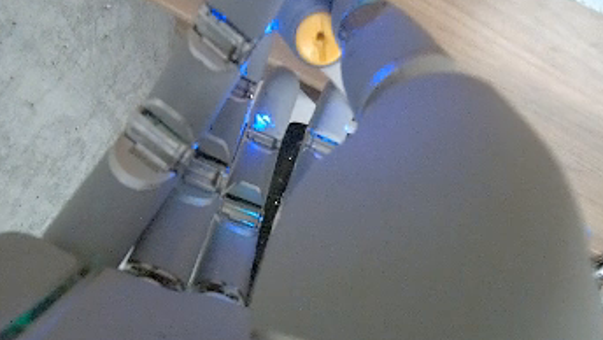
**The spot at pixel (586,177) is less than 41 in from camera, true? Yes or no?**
yes

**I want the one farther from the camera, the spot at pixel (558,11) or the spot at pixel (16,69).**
the spot at pixel (16,69)

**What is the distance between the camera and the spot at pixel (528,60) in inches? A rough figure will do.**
about 14 in

